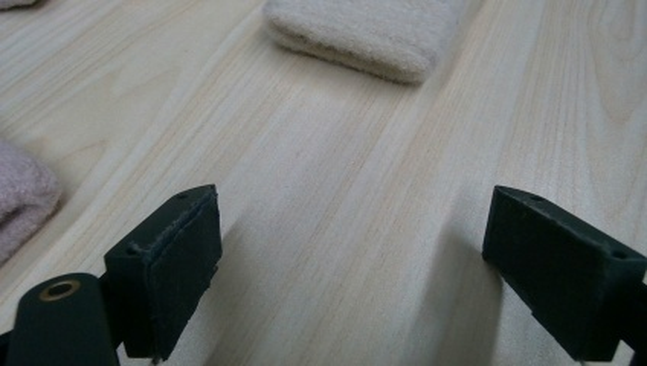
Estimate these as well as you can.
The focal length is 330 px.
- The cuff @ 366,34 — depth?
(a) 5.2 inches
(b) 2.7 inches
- (a) 5.2 inches
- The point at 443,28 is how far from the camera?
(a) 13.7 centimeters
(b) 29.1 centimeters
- (a) 13.7 centimeters
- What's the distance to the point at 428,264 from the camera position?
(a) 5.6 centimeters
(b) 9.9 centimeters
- (b) 9.9 centimeters
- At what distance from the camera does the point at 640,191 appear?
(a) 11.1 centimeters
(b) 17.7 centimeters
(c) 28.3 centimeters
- (a) 11.1 centimeters
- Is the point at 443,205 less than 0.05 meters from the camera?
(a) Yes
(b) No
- (b) No
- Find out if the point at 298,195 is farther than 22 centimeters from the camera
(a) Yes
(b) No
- (b) No
